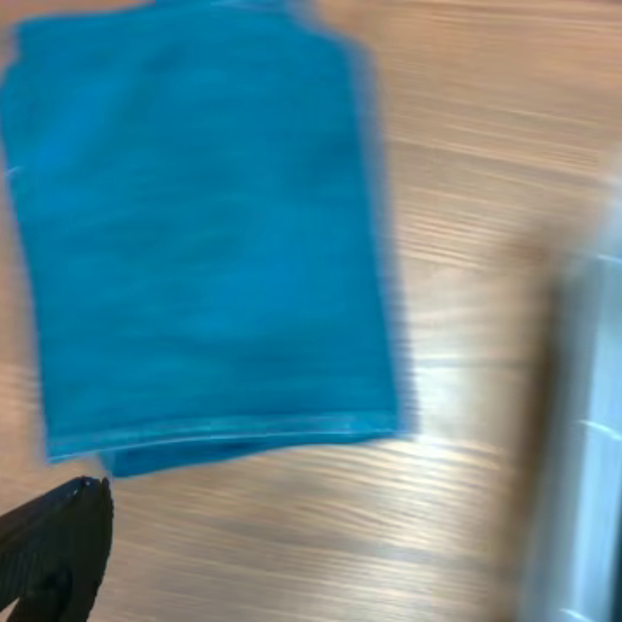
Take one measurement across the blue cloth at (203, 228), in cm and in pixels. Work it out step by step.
True span ~ 21.8 cm
Edges: (25, 255), (379, 203)
Span in the image = sqrt((379 - 25)**2 + (255 - 203)**2) = 358 px
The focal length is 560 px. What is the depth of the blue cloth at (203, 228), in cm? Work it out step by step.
Depth = focal length * true span / span in the image = 560 * 21.8 / 358 = 34.1 cm
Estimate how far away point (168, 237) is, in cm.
33.5
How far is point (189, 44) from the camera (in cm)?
35.2
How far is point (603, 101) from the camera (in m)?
0.449
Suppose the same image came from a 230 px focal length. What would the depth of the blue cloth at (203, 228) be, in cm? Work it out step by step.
Depth = focal length * true span / span in the image = 230 * 21.8 / 358 = 14.0 cm
